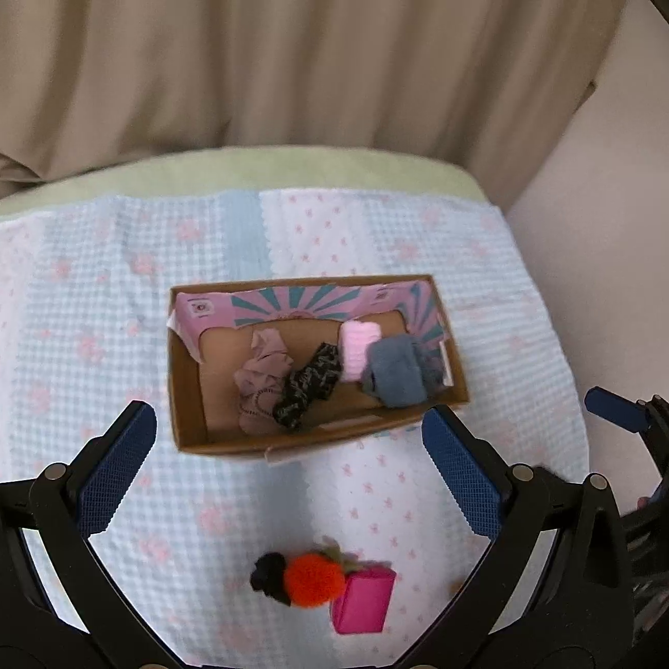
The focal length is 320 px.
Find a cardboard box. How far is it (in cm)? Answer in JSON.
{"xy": [203, 391], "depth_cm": 38.3}
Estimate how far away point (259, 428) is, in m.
0.361
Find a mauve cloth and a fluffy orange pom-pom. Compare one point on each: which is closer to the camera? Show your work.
Mauve cloth: at (260, 382), depth ~ 36.3 cm
Fluffy orange pom-pom: at (314, 579), depth ~ 25.9 cm
Compare the depths: 25.9 < 36.3
Closer to the camera: fluffy orange pom-pom
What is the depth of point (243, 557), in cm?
30.7
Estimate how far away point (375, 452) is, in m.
0.380
